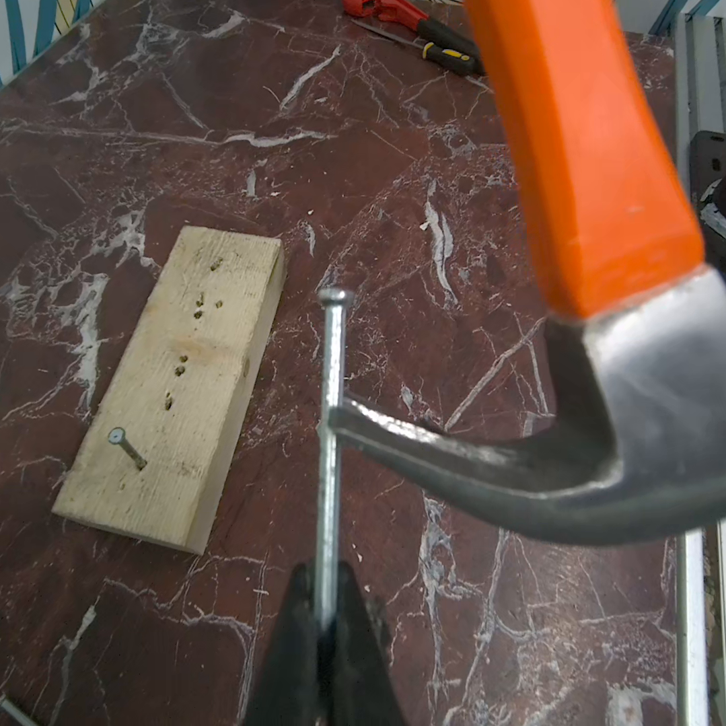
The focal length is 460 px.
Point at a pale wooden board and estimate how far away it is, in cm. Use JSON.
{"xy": [225, 270], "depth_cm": 32.8}
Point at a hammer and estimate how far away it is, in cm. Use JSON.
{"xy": [692, 416], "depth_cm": 7.3}
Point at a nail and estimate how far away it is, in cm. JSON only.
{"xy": [118, 432], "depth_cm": 23.1}
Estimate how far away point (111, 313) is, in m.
0.361
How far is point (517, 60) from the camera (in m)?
0.069
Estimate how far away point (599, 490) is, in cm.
7.5
